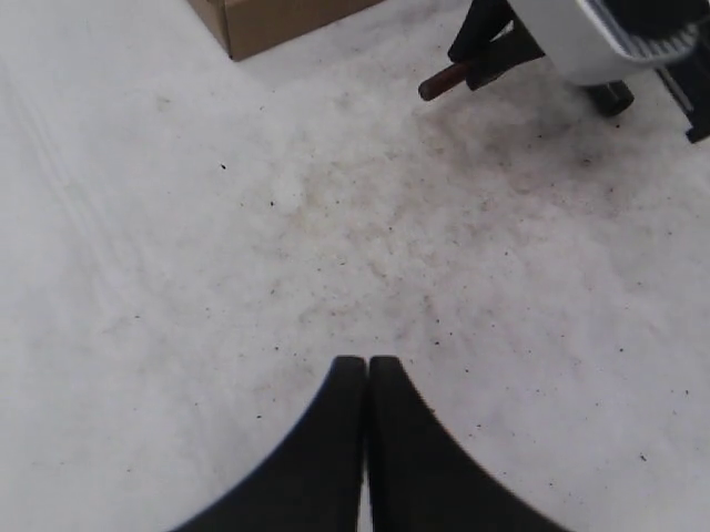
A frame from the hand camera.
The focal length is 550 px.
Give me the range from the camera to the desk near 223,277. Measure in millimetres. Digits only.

254

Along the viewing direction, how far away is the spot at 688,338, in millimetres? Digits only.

255

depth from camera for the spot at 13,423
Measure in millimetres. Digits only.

221

